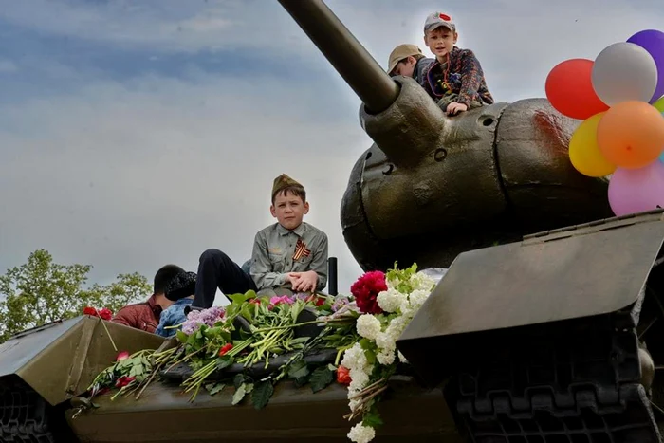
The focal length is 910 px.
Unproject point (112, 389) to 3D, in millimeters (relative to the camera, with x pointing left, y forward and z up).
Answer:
(1311, 5426, -1002)

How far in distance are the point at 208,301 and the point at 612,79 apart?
2.86 m

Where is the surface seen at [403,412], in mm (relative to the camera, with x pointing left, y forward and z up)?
(-292, 3701, -776)

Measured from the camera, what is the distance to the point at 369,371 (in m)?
3.73

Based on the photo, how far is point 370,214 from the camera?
536 centimetres

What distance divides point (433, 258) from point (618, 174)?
1188 millimetres

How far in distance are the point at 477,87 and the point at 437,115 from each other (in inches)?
24.0

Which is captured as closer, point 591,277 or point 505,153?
point 591,277

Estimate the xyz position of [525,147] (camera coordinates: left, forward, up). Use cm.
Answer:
(-104, 491, 40)

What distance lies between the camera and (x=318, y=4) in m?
4.40

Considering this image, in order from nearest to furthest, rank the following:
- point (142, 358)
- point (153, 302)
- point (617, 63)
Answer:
point (617, 63) → point (142, 358) → point (153, 302)

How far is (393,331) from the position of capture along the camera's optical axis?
3688 mm

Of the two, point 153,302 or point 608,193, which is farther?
point 153,302

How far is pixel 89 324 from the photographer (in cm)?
584

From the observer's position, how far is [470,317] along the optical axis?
321cm

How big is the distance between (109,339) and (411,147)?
233 centimetres

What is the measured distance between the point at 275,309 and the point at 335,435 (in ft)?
3.47

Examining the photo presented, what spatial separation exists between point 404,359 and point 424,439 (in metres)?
0.40

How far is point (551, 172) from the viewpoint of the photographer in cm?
484

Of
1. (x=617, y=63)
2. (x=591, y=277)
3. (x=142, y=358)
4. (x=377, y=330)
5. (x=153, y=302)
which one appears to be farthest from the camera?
(x=153, y=302)

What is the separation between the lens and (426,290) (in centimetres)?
384

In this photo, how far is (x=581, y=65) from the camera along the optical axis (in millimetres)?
4828

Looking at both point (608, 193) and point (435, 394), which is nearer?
point (435, 394)
